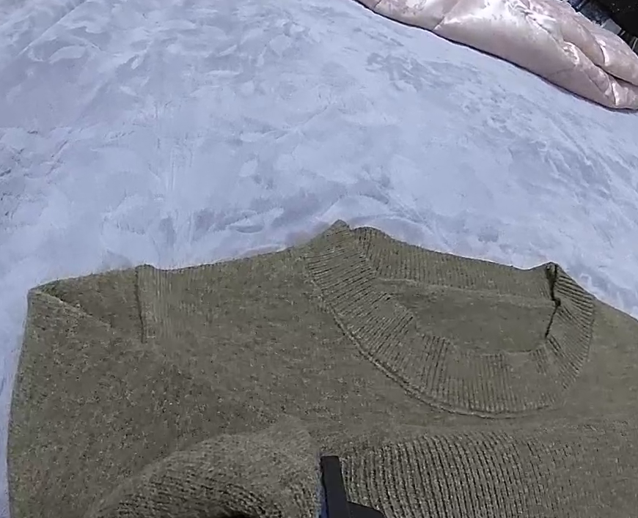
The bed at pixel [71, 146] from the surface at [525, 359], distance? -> 26.0 cm
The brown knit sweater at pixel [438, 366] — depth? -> 19.3 cm
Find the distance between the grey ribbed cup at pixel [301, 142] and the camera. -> no grey ribbed cup in view
